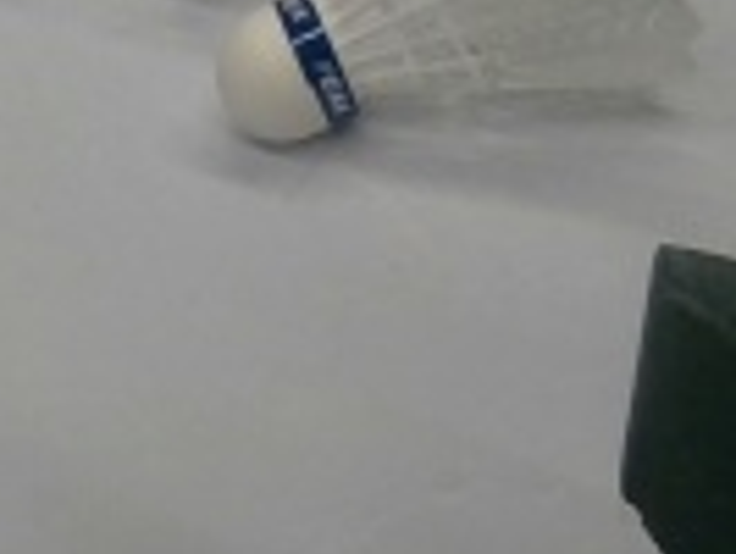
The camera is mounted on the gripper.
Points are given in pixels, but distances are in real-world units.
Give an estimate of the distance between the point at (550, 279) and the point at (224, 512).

Somewhere around 6.8 cm.

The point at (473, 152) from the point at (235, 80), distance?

Just about 4.6 cm.

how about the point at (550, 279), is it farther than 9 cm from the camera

yes

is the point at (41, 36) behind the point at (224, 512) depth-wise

yes

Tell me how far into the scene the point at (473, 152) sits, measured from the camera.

Maybe 22.8 cm.

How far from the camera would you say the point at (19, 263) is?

It's about 21.2 cm away.

